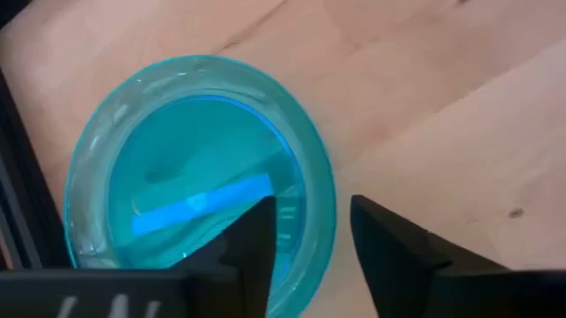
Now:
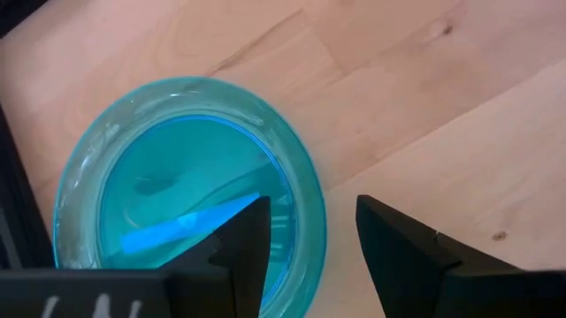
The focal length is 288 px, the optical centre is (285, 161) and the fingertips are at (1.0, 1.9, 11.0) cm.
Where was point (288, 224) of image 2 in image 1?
[296, 213]
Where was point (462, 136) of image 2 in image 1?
[475, 112]
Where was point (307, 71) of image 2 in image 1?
[317, 47]
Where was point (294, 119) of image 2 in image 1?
[304, 96]
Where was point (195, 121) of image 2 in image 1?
[203, 101]
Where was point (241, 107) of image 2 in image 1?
[250, 86]
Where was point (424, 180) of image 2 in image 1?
[436, 158]
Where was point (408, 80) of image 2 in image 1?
[420, 55]
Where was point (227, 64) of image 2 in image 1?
[235, 41]
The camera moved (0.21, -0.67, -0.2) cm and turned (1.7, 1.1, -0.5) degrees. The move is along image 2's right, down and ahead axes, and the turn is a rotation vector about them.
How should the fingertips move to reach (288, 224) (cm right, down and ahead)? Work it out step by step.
In image 1: (296, 213)
Lens distortion: small
Without the rotation = (296, 213) rotated by (-1.7, -1.1, 0.5) degrees = (290, 222)
Shift in x = 290 - 288 = 2 px, too small to triangulate
Depth by eye ≈ 15.3 cm
Right of the camera = (x - centre x) × depth / focal length = (288 - 285) × 15.3 / 288 = 0.2 cm
Down from the camera = (y - centre y) × depth / focal length = (224 - 161) × 15.3 / 288 = 3.3 cm
Offset = (right, down, depth) - fingertips = (0.2, 3.3, 15.3) - (1.0, 1.9, 11.0) = (-0.8, 1.4, 4.3) cm
Between the fingers? no
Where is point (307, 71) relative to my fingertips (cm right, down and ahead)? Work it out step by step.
In image 1: (317, 47)
Lens distortion: small
Without the rotation = (317, 47) rotated by (-1.7, -1.1, 0.5) degrees = (312, 57)
Shift in y = 57 - 71 = -14 px
Pixels from centre = 57 - 161 = -104 px
Depth = (focal length × move down - pixels from centre × move ahead) / shift = (288 × (-0.67) - (-104) × (-0.2)) / (-14) = (-192.96 - 20.8) / (-14) = -213.76 / (-14) = 15.3 cm
Right of the camera = (x - centre x) × depth / focal length = (307 - 285) × 15.3 / 288 = 1.2 cm
Down from the camera = (y - centre y) × depth / focal length = (71 - 161) × 15.3 / 288 = -4.8 cm
Offset = (right, down, depth) - fingertips = (1.2, -4.8, 15.3) - (1.0, 1.9, 11.0) = (0.2, -6.7, 4.3) cm
Between the fingers? no
